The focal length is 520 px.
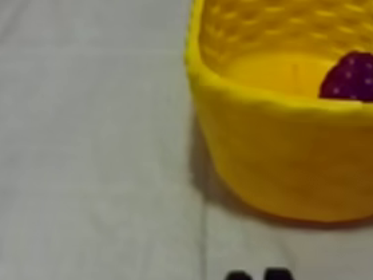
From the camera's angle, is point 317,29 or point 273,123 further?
point 317,29

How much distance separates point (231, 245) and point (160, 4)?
1.053 feet

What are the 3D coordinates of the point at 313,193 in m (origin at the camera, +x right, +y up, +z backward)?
(0.074, -0.031, -0.297)

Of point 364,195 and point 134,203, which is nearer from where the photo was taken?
point 364,195

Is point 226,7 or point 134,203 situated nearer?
point 134,203

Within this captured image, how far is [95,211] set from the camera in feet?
1.12

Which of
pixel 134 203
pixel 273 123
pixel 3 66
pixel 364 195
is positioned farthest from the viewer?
pixel 3 66

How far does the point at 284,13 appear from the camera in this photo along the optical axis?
0.44 meters

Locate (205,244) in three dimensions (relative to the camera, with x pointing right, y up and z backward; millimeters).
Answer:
(11, -65, -320)

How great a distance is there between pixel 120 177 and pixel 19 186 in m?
0.08

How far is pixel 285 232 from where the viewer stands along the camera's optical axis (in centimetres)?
32.2

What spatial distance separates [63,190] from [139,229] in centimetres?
6.7

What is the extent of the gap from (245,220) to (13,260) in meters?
0.15

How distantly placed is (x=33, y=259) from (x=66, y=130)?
4.76 inches

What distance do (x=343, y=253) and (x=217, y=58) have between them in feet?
0.66

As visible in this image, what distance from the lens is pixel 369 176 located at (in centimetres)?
28.1

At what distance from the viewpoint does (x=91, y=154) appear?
384 millimetres

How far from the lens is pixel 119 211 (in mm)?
343

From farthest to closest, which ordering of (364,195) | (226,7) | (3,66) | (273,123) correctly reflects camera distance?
(3,66), (226,7), (364,195), (273,123)

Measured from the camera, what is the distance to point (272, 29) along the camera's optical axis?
1.469 ft

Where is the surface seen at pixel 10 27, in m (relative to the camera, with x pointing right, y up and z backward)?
(-0.194, 0.121, -0.535)

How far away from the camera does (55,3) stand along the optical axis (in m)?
0.57

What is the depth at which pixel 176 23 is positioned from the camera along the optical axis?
0.52 metres
